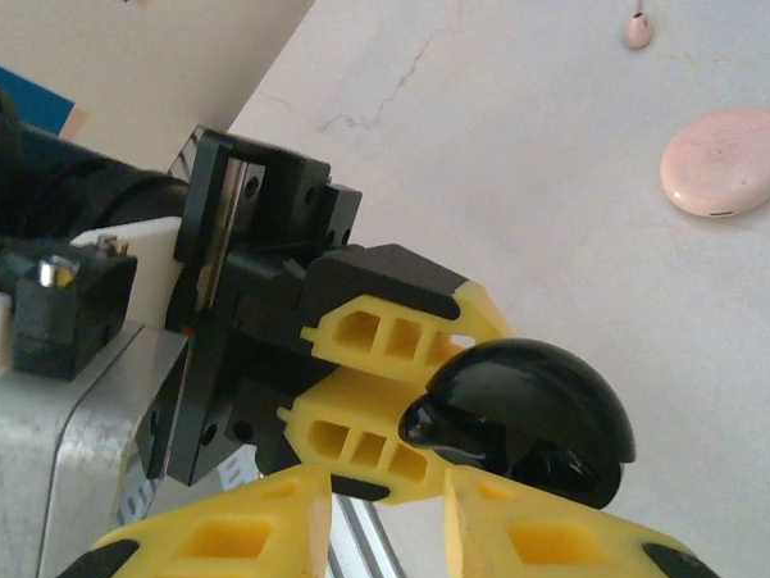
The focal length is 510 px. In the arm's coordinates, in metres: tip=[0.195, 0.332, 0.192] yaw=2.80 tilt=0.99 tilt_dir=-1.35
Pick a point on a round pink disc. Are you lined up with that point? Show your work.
Round pink disc: at (729, 160)
Spot straight below the gripper: (635, 480)
Error right in the picture: about 0.061 m
Error up in the picture: about 0.131 m
Picture right, in the arm's axes = (cos(yaw), sin(yaw)) = (cos(2.80), sin(2.80)) = (-0.942, 0.335)
Picture up, in the arm's axes = (-sin(yaw), cos(yaw)) = (-0.335, -0.942)
Move = error right * picture right + error up * picture up = 0.061 * (-0.942, 0.335) + 0.131 * (-0.335, -0.942) = (-0.101, -0.103) m
Target = tip + move = (0.195, 0.332) + (-0.101, -0.103) = (0.094, 0.229) m
Length of the move = sqrt((-0.101)^2 + (-0.103)^2) = 0.144 m
Lined up (within 0.02 m)? 0.144 >= 0.02, so no
